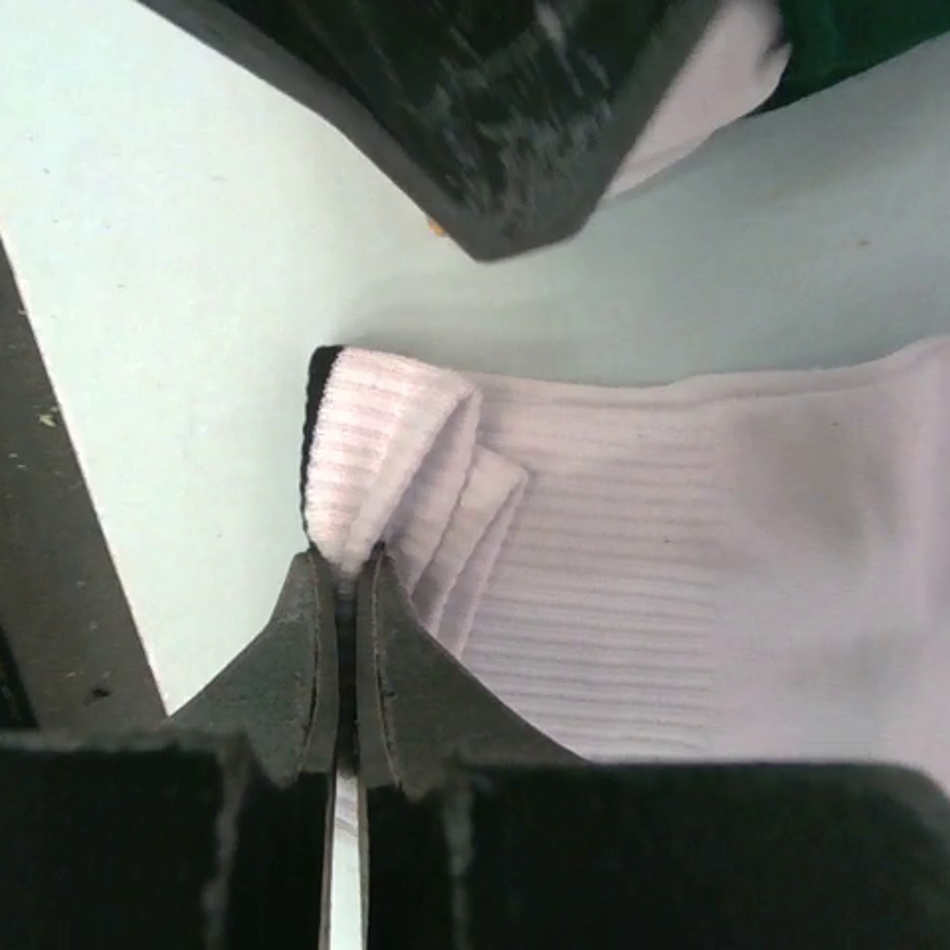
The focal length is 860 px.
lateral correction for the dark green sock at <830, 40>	right
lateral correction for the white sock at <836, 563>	right
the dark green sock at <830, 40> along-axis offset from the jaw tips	4.9 cm
